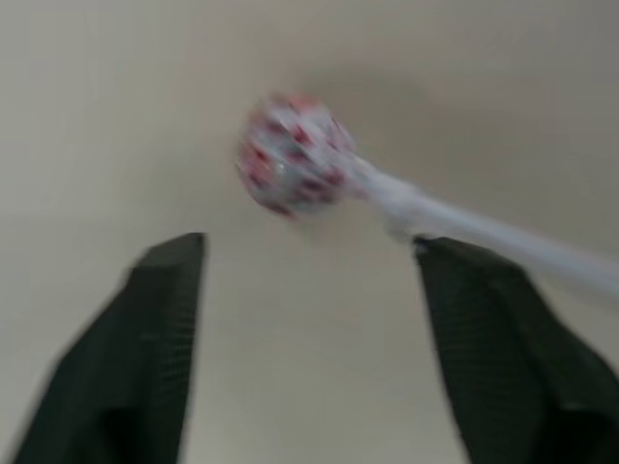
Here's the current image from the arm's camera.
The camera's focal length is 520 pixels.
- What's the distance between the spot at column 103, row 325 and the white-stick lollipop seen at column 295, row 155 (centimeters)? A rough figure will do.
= 5
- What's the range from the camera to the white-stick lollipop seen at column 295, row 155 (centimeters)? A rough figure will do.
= 10
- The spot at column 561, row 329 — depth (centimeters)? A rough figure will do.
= 7
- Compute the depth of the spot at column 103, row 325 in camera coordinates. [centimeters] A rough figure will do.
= 7
